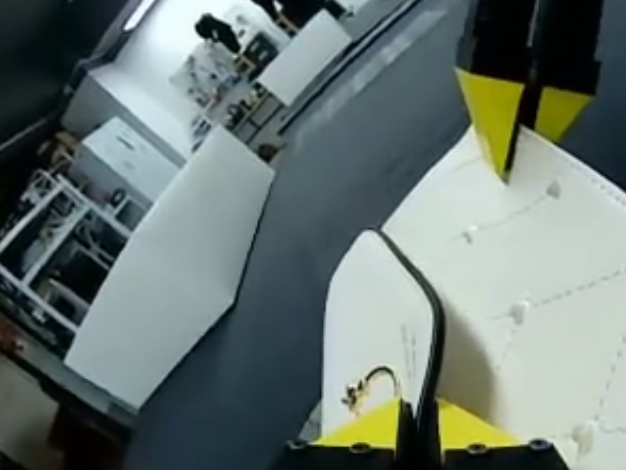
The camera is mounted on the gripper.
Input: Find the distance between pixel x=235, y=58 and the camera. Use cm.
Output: Its depth is about 514.7 cm.
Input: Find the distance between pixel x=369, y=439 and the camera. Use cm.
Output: Its depth is about 9.7 cm.
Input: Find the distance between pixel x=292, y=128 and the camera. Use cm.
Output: Its depth is about 125.1 cm.
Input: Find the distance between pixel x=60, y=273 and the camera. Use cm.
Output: Its depth is about 347.3 cm.
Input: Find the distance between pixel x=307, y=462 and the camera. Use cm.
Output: Its depth is about 8.4 cm.
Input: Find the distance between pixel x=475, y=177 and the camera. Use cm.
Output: Its depth is about 17.8 cm.
